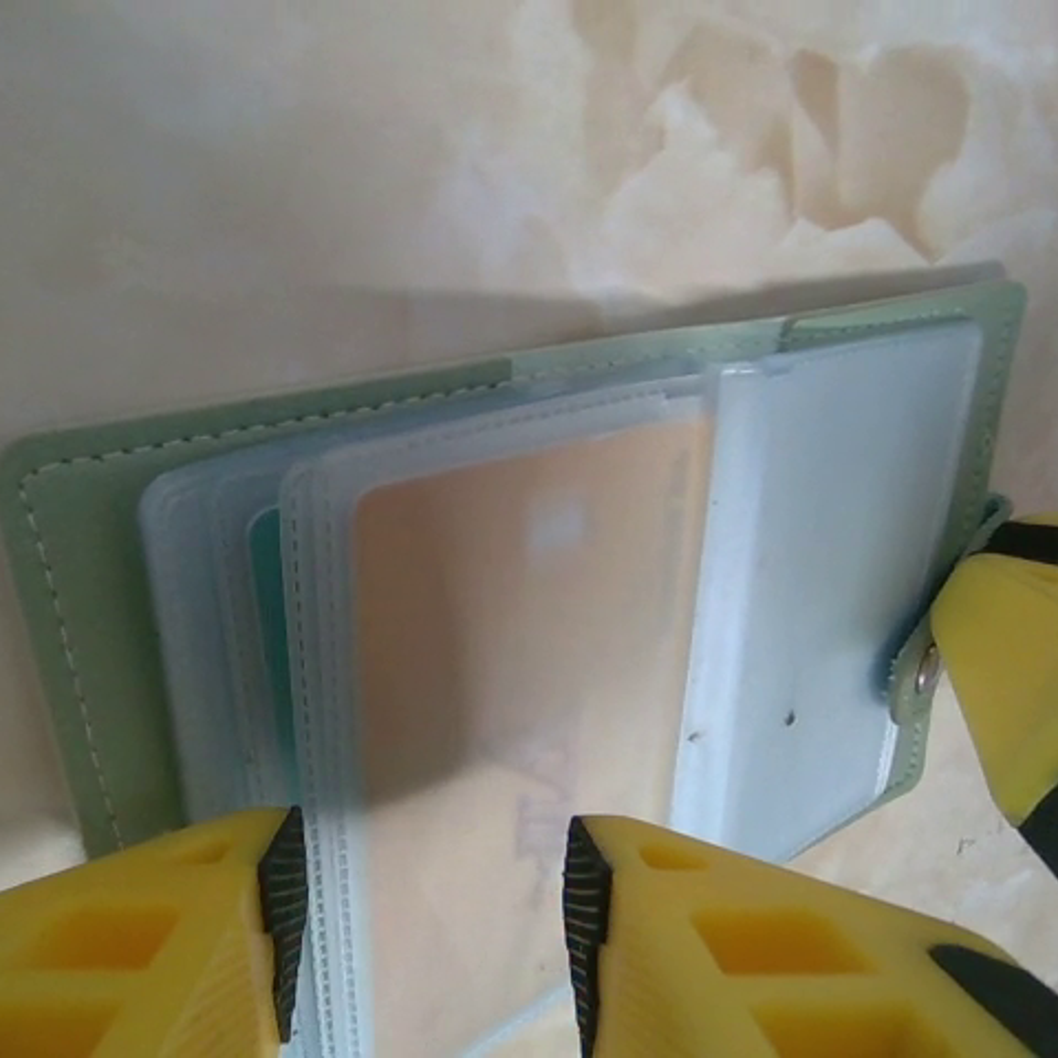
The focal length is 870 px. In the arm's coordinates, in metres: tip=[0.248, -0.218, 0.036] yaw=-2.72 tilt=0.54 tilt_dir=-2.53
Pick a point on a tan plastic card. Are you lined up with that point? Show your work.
Tan plastic card: pixel (523, 706)
Where the gripper would land: (385, 791)
Gap right in the image: about 0.021 m
Gap up in the image: about 0.005 m
Image right, in the arm's axes = (cos(yaw), sin(yaw)) = (cos(-2.72), sin(-2.72)) = (-0.912, -0.409)
Image up, in the arm's axes = (-sin(yaw), cos(yaw)) = (0.409, -0.912)
Move = gap right * image right + gap up * image up = 0.021 * (-0.912, -0.409) + 0.005 * (0.409, -0.912) = (-0.017, -0.013) m
Goal = tip + move = (0.248, -0.218) + (-0.017, -0.013) = (0.231, -0.231) m
Length of the move = sqrt((-0.017)^2 + (-0.013)^2) = 0.021 m
Lined up (within 0.02 m)? 0.021 >= 0.02, so no
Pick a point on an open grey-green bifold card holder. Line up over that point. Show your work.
Open grey-green bifold card holder: pixel (468, 640)
Where the gripper would land: (385, 791)
Gap right in the image: about 0.012 m
Gap up in the image: about 0.017 m
Image right, in the arm's axes = (cos(yaw), sin(yaw)) = (cos(-2.72), sin(-2.72)) = (-0.912, -0.409)
Image up, in the arm's axes = (-sin(yaw), cos(yaw)) = (0.409, -0.912)
Move = gap right * image right + gap up * image up = 0.012 * (-0.912, -0.409) + 0.017 * (0.409, -0.912) = (-0.004, -0.020) m
Goal = tip + move = (0.248, -0.218) + (-0.004, -0.020) = (0.244, -0.238) m
Length of the move = sqrt((-0.004)^2 + (-0.020)^2) = 0.02040 m
Lined up before moving (within 0.02 m)? 0.02040 >= 0.02, so no
